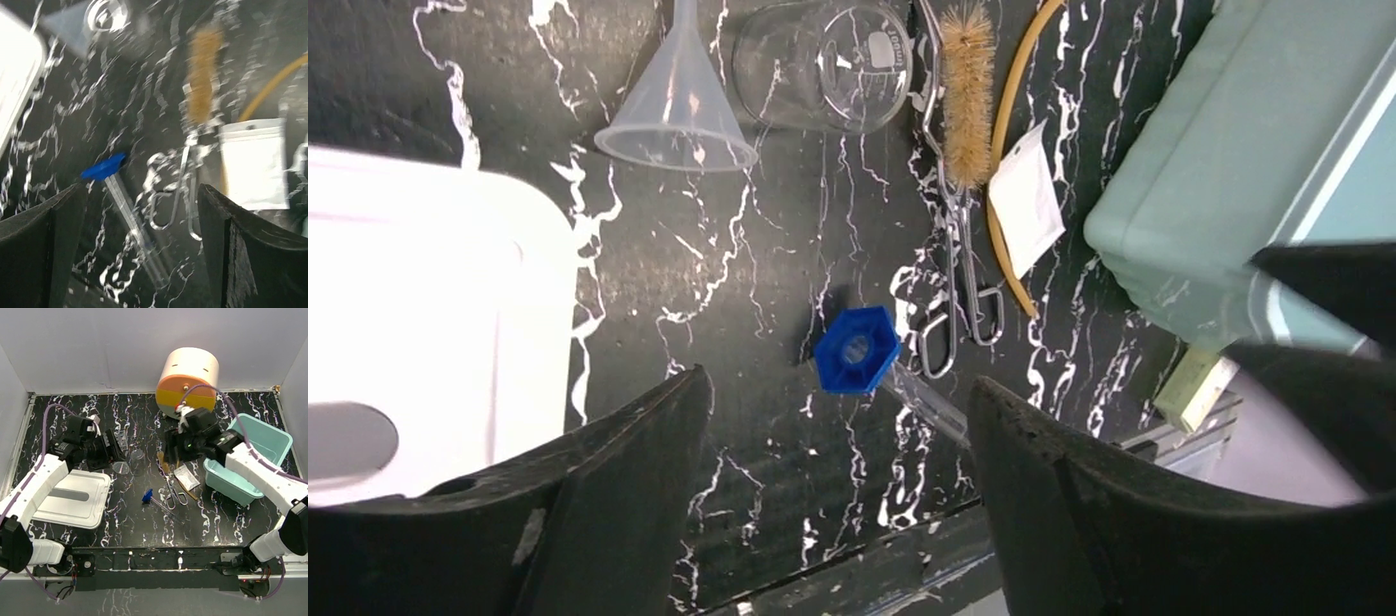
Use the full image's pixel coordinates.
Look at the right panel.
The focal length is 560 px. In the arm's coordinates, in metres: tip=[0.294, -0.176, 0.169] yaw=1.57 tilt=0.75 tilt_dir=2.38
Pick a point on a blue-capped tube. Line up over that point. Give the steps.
Blue-capped tube: at (857, 349)
Where the gripper would land: (669, 256)
Offset right in the image ~ 0.092 m
Offset up in the image ~ -0.061 m
Image right, in the arm's axes = (cos(yaw), sin(yaw)) = (cos(1.57), sin(1.57)) = (0.001, 1.000)
Image up, in the arm's axes = (-sin(yaw), cos(yaw)) = (-1.000, 0.001)
Move = offset right * image right + offset up * image up = 0.092 * (0.001, 1.000) + (-0.061) * (-1.000, 0.001) = (0.061, 0.092) m
Target = tip + move = (0.294, -0.176) + (0.061, 0.092) = (0.355, -0.084) m
Distance to move = sqrt(0.061**2 + 0.092**2) = 0.110 m
Lined up before the move (within 0.02 m)? 0.110 >= 0.02, so no
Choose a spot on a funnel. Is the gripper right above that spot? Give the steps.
Funnel: at (678, 110)
Where the gripper would land: (669, 256)
Offset right in the image ~ 0.003 m
Offset up in the image ~ 0.067 m
Image right, in the arm's axes = (cos(yaw), sin(yaw)) = (cos(1.57), sin(1.57)) = (0.001, 1.000)
Image up, in the arm's axes = (-sin(yaw), cos(yaw)) = (-1.000, 0.001)
Move = offset right * image right + offset up * image up = 0.003 * (0.001, 1.000) + 0.067 * (-1.000, 0.001) = (-0.067, 0.003) m
Target = tip + move = (0.294, -0.176) + (-0.067, 0.003) = (0.227, -0.173) m
Distance to move = sqrt((-0.067)**2 + 0.003**2) = 0.067 m
Lined up (within 0.02 m)? 0.067 >= 0.02, so no
